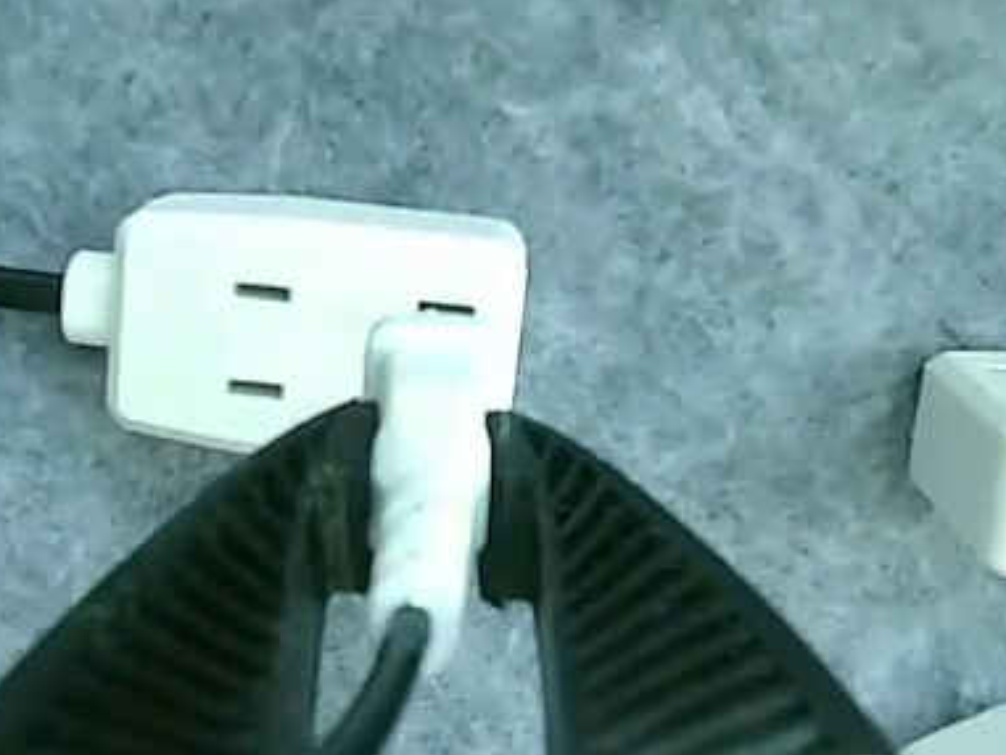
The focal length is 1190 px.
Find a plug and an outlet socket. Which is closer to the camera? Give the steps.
Plug: at (426, 444), depth ≈ 12.0 cm
Outlet socket: at (260, 326), depth ≈ 14.2 cm
Depths: 12.0 < 14.2
Closer to the camera: plug
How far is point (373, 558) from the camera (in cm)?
11.6
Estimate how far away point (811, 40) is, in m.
0.165
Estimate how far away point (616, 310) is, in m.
0.167
